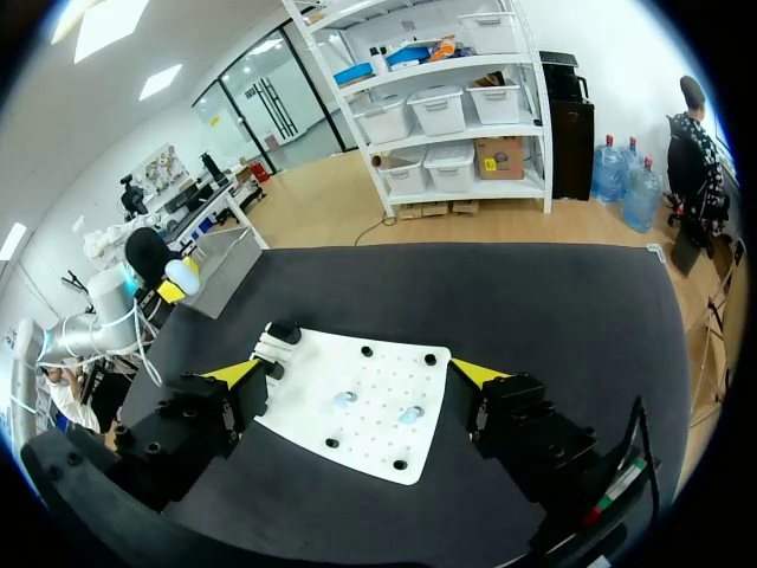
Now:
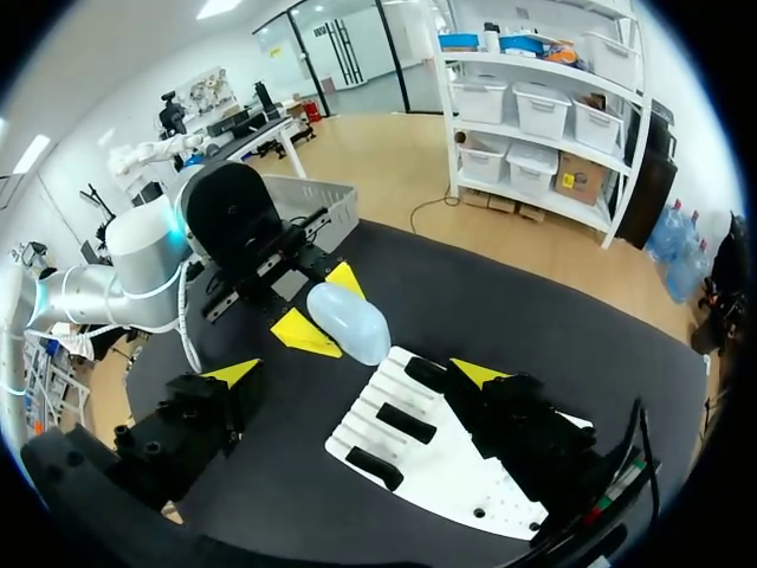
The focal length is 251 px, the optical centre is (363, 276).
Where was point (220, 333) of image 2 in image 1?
[180, 351]
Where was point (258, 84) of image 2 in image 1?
[204, 155]
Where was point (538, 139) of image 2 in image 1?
[445, 136]
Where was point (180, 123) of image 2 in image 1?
[141, 204]
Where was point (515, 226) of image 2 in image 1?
[452, 225]
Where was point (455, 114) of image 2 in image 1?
[367, 141]
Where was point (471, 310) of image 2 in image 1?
[325, 285]
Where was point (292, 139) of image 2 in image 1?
[245, 201]
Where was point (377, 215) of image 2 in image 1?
hidden
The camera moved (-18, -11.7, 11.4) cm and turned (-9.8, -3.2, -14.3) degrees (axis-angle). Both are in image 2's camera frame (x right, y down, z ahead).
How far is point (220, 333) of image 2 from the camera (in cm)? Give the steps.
Match in image 1: (180, 351)
Lens distortion: too large to triangulate
Depth by eye ≈ 39.6 cm
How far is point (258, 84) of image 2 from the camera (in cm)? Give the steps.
Match in image 1: (204, 155)
Lens distortion: too large to triangulate
Depth by eye ≈ 239.8 cm
